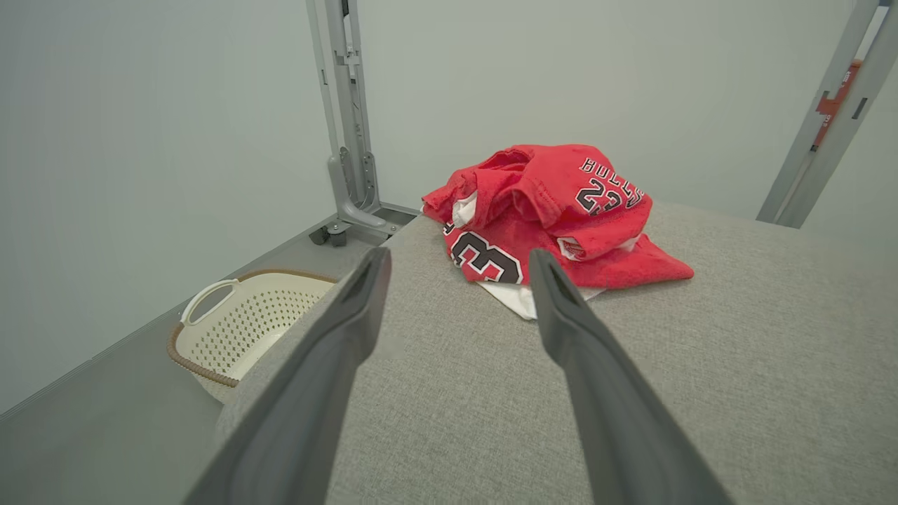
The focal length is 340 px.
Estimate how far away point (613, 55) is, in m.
0.66
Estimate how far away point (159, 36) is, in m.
0.53
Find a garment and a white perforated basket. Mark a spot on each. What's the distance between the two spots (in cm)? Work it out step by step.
Garment: at (547, 198), depth ≈ 26.3 cm
White perforated basket: at (219, 342), depth ≈ 61.5 cm
Difference across the image ≈ 54.2 cm
Depth difference = 61.5 − 26.3 = 35.2 cm
Total distance = √(difference across the image² + depth difference²) = √(54.2² + 35.2²) = 64.6 cm
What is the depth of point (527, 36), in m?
0.71
